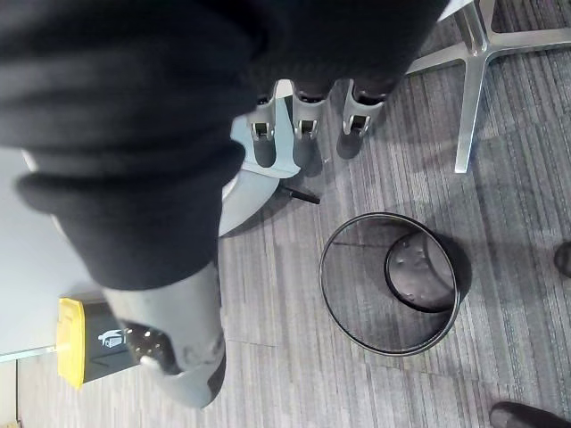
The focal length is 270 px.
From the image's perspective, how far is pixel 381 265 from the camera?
71.1 centimetres

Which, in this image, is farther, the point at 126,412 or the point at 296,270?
the point at 126,412

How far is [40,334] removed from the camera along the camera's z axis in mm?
1277

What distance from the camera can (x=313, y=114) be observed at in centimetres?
14.6

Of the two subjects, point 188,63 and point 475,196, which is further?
point 475,196

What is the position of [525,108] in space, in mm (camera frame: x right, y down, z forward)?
(491, -231, 524)

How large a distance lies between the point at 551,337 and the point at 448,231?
0.256m

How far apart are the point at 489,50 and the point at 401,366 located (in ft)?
2.343

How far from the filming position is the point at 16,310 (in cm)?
124.0

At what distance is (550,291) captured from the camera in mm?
483

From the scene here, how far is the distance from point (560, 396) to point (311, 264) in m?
0.594

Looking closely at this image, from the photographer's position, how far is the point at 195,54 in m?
0.042

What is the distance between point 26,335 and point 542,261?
1895 mm

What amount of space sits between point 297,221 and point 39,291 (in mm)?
1346

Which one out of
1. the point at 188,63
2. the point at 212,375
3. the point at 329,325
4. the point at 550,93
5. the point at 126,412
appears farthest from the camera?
the point at 126,412

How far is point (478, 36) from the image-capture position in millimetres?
522

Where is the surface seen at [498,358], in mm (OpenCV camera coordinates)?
(435, 266, 524)

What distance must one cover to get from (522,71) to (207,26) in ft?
2.463

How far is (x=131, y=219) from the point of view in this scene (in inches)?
2.05

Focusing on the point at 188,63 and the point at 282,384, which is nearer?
the point at 188,63

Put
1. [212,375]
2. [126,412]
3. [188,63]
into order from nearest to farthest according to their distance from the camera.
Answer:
[188,63]
[212,375]
[126,412]

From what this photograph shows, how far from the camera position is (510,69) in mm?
539

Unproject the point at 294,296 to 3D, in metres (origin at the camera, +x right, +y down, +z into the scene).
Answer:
(0.056, 0.243, 0.905)
